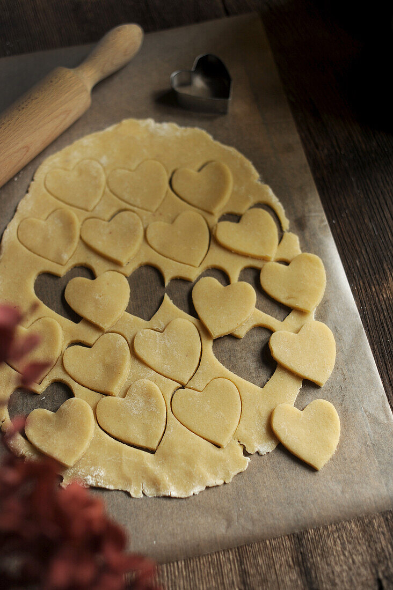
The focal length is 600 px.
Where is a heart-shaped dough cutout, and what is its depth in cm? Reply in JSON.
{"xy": [308, 430], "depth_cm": 48.3}
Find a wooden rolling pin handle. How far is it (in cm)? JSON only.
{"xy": [110, 53], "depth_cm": 61.9}
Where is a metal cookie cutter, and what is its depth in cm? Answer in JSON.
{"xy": [203, 85], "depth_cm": 64.1}
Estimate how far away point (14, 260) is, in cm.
54.4
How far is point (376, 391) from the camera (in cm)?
50.4
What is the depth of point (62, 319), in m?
0.52
